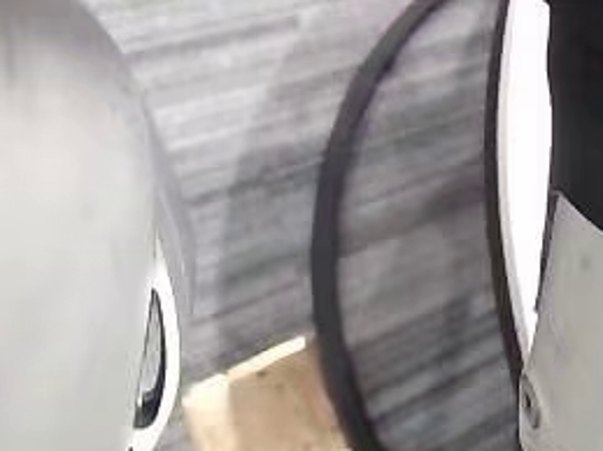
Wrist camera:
Between the point at column 8, row 96 and the point at column 322, row 396, the object deeper in the scene is the point at column 322, row 396.
Looking at the point at column 282, row 126 and the point at column 601, row 275, the one further back is the point at column 282, row 126.
Looking through the camera, the point at column 226, row 284 is about 60 centimetres away.
